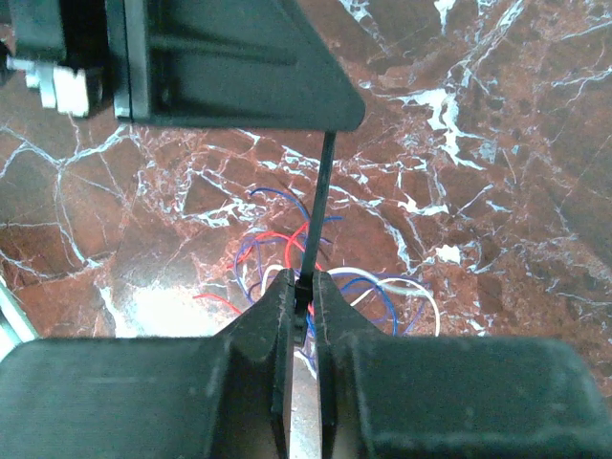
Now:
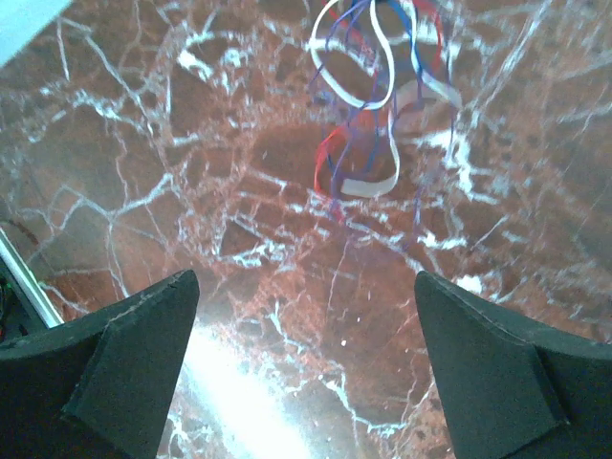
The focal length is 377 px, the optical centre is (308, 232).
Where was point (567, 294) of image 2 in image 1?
[546, 266]
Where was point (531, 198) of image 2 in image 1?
[517, 166]
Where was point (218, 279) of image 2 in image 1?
[181, 239]
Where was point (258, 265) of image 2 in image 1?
[226, 225]
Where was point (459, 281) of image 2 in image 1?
[438, 250]
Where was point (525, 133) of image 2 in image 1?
[517, 96]
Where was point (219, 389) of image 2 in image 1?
hidden
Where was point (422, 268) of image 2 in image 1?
[400, 235]
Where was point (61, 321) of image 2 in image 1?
[3, 283]
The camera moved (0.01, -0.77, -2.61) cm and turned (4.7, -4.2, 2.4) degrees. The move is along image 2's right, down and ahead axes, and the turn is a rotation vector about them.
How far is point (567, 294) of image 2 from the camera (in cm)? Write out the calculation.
Same point in image 1: (546, 266)
Lens distortion: small
With the camera's turn undone = (546, 266) rotated by (-4.7, 4.2, -2.4) degrees = (591, 289)
Parallax in x = 591 - 567 = 24 px
Pixels from centre = 591 - 308 = 283 px
Depth = (focal length × move right - pixels from centre × move ahead) / parallax = (377 × 0.01 - 283 × (-2.61)) / 24 = (3.77 - (-738.63)) / 24 = 742.4 / 24 = 30.9 cm
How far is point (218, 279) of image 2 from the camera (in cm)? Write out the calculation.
Same point in image 1: (181, 239)
Lens distortion: small
With the camera's turn undone = (181, 239) rotated by (-4.7, 4.2, -2.4) degrees = (212, 274)
Parallax in x = 212 - 218 = -6 px, too small to triangulate
Estimated depth ≈ 36.7 cm
